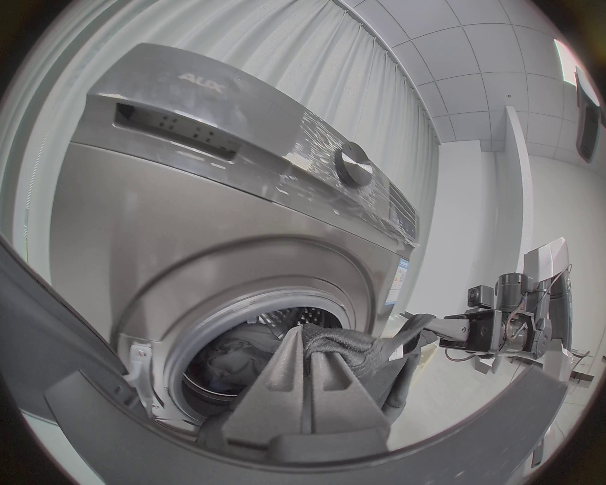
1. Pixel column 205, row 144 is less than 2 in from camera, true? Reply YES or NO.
NO.
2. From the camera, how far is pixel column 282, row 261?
Measured from the camera, pixel column 282, row 261 is 7 in away.
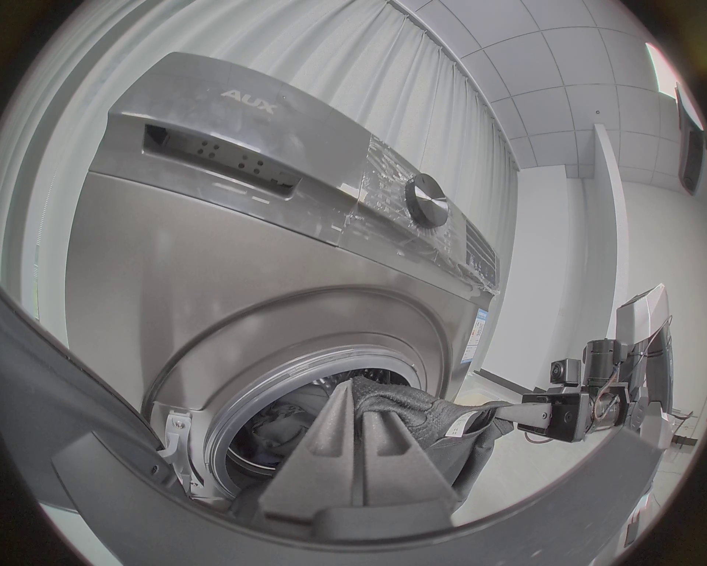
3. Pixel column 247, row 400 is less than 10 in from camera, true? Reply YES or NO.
YES.
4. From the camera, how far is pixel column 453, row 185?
Measured from the camera, pixel column 453, row 185 is 44 in away.
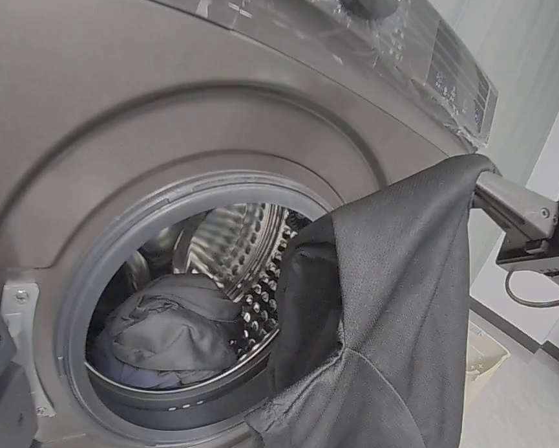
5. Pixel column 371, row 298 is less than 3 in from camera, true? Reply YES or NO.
NO.
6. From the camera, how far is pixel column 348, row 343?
Measured from the camera, pixel column 348, row 343 is 7 in away.
